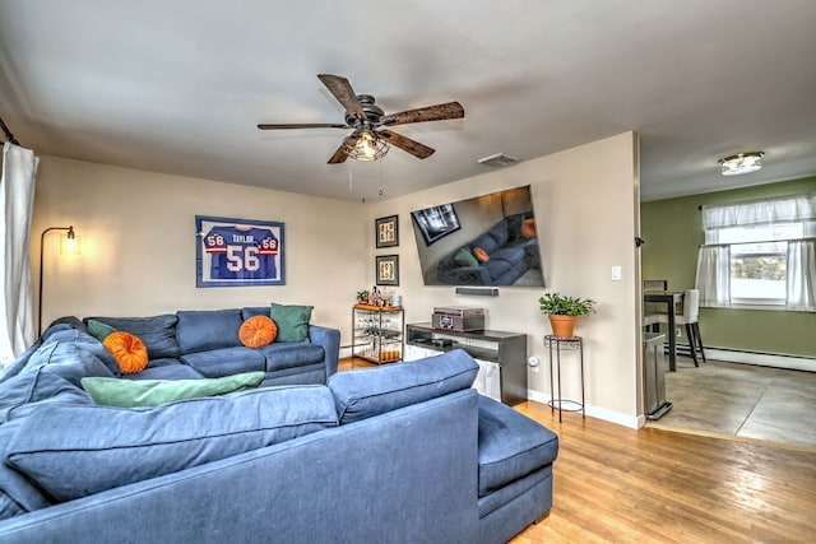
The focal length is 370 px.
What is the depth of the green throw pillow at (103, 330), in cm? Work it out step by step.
Edges: (87, 320), (110, 334)
True size ≈ 22.2 cm
Size in the image = sqrt((110 - 87)^2 + (334 - 320)^2) = 27 px
Depth = focal length * true size / size in the image = 370 * 22.2 / 27 = 304.2 cm
